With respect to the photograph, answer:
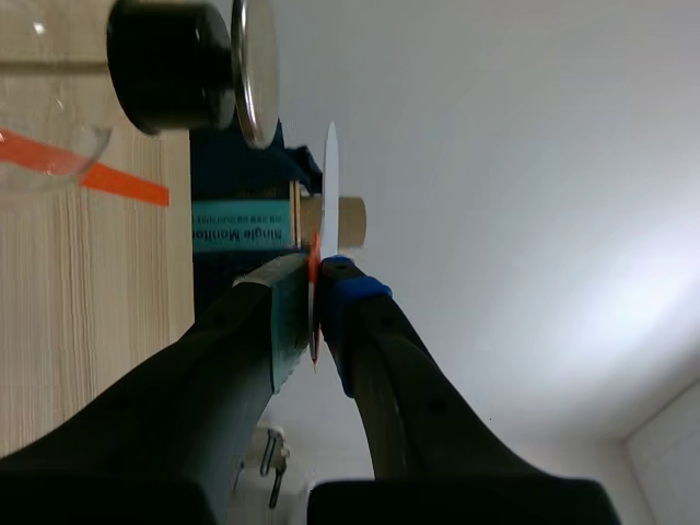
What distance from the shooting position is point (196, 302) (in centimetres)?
54.0

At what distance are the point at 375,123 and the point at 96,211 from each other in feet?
2.40

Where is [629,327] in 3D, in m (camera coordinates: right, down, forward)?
(0.979, 0.241, 1.518)

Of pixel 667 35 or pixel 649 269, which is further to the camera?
pixel 649 269

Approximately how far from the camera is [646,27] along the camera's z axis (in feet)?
2.63

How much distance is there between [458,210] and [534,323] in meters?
0.62

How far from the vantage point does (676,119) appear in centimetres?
93.7

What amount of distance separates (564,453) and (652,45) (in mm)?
2159

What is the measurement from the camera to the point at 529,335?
1.56 meters

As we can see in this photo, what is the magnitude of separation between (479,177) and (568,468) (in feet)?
6.46

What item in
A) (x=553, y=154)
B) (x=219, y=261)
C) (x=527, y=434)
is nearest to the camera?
(x=219, y=261)

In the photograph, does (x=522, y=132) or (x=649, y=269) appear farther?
(x=649, y=269)

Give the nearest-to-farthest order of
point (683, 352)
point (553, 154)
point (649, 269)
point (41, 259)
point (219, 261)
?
point (41, 259) → point (219, 261) → point (553, 154) → point (649, 269) → point (683, 352)

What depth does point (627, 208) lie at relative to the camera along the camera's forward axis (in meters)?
1.12

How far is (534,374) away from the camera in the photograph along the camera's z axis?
1.77 meters

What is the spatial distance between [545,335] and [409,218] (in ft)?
2.58

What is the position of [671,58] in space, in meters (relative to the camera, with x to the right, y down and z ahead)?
(0.627, -0.404, 0.842)

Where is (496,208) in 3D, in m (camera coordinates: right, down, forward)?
(0.365, -0.137, 1.121)

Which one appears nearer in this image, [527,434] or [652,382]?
[652,382]

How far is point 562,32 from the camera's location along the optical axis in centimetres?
80.5

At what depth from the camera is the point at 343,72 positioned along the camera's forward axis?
2.825 feet

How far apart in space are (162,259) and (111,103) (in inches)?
11.94

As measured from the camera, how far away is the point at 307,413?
204.8 centimetres
